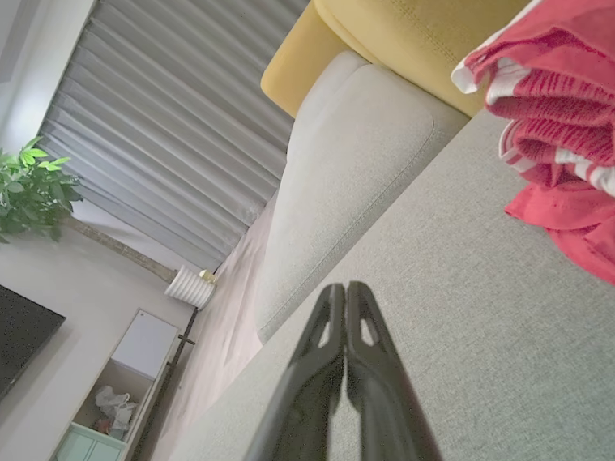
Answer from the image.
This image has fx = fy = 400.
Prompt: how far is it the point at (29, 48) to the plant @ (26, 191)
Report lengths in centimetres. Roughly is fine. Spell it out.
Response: One hundred thirty-two centimetres

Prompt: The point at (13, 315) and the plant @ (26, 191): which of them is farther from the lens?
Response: The plant @ (26, 191)

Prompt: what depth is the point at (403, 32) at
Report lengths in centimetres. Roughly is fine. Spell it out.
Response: Fifty-three centimetres

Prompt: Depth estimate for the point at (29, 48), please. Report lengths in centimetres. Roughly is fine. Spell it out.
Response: Three hundred sixty-six centimetres

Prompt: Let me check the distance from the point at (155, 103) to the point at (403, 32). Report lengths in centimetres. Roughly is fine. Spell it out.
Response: Three hundred seventy-four centimetres

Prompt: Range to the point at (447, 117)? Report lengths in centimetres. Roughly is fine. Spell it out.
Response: Sixty-three centimetres

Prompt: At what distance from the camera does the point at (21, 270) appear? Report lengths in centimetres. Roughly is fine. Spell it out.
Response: Three hundred sixteen centimetres

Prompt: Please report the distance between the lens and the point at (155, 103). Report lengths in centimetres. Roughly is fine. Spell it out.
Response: Three hundred eighty-four centimetres

